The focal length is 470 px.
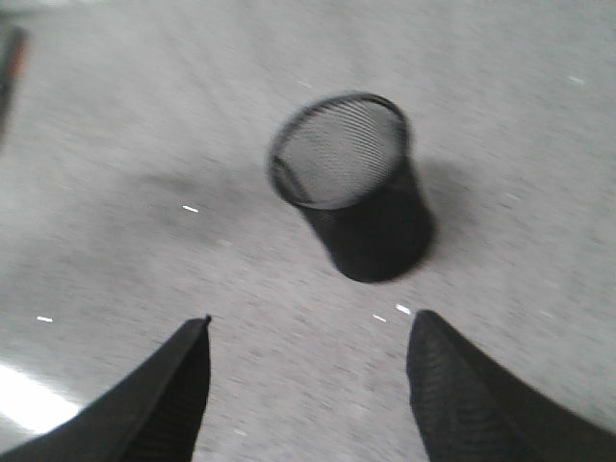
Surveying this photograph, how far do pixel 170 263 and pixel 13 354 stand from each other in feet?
0.534

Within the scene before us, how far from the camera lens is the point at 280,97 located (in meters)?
0.494

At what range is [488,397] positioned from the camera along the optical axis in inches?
2.98

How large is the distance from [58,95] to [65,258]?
329mm

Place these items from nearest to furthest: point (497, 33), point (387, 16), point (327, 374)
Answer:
point (327, 374) → point (497, 33) → point (387, 16)

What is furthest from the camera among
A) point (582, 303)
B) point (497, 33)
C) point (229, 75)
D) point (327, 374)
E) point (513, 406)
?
point (229, 75)

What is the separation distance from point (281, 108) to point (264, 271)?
0.192 meters

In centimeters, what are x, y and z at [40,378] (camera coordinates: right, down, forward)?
(-22.5, 13.1, 39.5)

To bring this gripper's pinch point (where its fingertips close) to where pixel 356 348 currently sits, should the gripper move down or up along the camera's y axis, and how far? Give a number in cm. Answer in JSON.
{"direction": "down", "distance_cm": 5.2}

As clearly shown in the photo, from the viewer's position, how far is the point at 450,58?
433 millimetres

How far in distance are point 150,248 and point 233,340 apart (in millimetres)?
140

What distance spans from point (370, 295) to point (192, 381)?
0.787 ft

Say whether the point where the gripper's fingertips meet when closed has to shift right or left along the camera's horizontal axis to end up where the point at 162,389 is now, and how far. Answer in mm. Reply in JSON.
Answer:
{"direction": "left", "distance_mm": 26}

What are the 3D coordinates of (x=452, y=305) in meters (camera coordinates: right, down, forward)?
(0.090, 0.054, 0.302)

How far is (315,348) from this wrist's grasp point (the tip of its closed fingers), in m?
0.209

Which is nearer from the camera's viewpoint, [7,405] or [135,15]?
[7,405]

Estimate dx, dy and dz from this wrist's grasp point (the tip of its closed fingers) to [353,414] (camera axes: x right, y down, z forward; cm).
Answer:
(2.5, 8.5, 16.8)

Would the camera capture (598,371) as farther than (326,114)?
No

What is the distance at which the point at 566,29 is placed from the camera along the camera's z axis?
1.319 feet

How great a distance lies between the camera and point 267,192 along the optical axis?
1.380 feet

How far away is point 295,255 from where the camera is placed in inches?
14.54

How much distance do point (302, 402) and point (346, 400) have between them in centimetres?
2.9

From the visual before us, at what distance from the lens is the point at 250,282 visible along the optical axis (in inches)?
14.59

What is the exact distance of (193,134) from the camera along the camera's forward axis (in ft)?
1.681

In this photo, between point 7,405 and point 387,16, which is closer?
point 7,405

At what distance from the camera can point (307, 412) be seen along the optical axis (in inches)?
11.68

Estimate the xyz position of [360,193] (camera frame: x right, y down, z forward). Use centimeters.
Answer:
(2.6, -1.5, 25.3)
